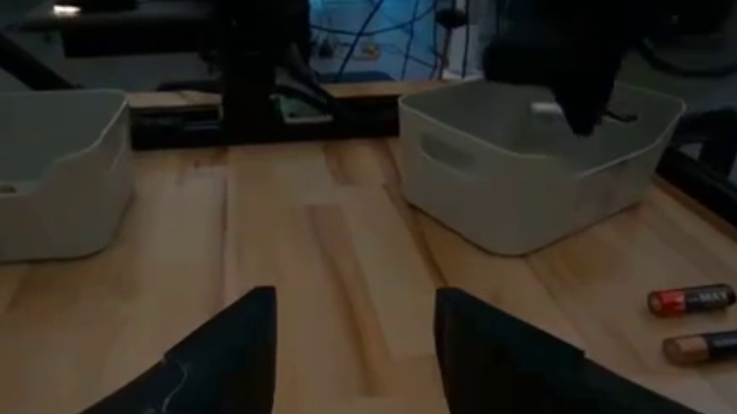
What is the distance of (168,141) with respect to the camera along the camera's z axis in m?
0.539

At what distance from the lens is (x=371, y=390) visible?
0.288 meters

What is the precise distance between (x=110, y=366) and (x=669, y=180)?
47.7cm

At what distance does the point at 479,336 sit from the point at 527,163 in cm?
29.2

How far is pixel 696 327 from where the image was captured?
1.144ft

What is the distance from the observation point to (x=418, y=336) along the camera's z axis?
32.6cm

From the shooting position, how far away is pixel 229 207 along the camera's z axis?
1.457 ft

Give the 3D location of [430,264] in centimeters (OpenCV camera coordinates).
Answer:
(4.1, 4.0, 39.1)

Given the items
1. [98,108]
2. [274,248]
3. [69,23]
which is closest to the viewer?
[274,248]

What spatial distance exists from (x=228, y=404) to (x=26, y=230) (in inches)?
13.84

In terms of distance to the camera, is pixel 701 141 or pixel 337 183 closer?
pixel 337 183

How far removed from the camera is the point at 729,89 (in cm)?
348.9

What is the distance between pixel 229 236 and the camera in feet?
1.333

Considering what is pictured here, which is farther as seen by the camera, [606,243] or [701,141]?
[701,141]

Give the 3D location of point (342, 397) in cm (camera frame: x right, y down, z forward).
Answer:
(-1.4, 9.8, 28.3)

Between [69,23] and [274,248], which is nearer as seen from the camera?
[274,248]

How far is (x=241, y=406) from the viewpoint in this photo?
0.071m

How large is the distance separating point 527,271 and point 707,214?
183 millimetres

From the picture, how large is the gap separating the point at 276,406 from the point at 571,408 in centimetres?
23.5

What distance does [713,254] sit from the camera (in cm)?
42.1

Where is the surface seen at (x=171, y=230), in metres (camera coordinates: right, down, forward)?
(-0.151, 0.018, 0.412)

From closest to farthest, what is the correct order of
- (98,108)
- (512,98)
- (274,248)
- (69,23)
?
(274,248) → (98,108) → (512,98) → (69,23)

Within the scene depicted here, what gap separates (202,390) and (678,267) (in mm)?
411
